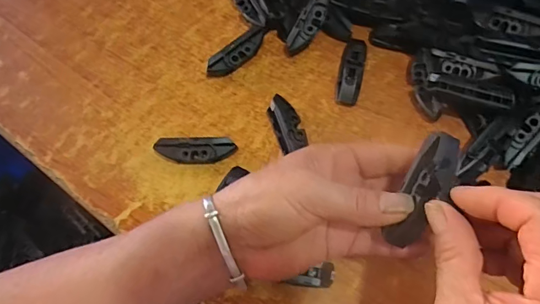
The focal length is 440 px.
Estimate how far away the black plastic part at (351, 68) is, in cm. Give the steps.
Endpoints: (356, 39), (345, 105)
Actual span ~ 6.5 cm
Span in pixels = sqrt((356 - 345)**2 + (105 - 39)**2) = 67 px
Depth = focal length * actual span / span in pixels = 440 * 6.5 / 67 = 42.7 cm
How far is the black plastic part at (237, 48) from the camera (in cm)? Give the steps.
Endpoints: (207, 76), (268, 29)
Actual span ~ 7.5 cm
Span in pixels = sqrt((268 - 207)**2 + (76 - 29)**2) = 77 px
Depth = focal length * actual span / span in pixels = 440 * 7.5 / 77 = 42.9 cm
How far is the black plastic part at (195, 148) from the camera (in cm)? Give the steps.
Endpoints: (153, 149), (238, 148)
Actual span ~ 7.4 cm
Span in pixels = sqrt((238 - 153)**2 + (149 - 148)**2) = 85 px
Depth = focal length * actual span / span in pixels = 440 * 7.4 / 85 = 38.3 cm
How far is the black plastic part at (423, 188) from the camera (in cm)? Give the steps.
Endpoints: (453, 136), (403, 247)
Actual span ~ 7.0 cm
Span in pixels = sqrt((453 - 403)**2 + (247 - 136)**2) = 122 px
Depth = focal length * actual span / span in pixels = 440 * 7.0 / 122 = 25.2 cm
